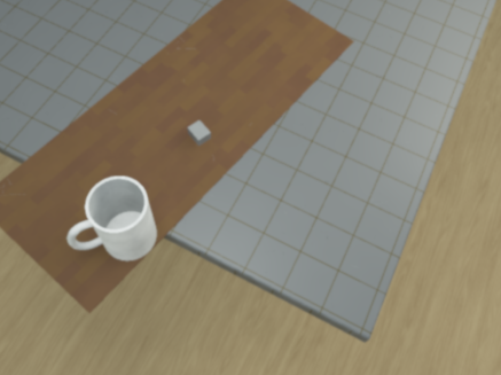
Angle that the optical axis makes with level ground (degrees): 64
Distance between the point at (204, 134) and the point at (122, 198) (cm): 17
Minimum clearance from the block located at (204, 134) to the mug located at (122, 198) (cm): 14
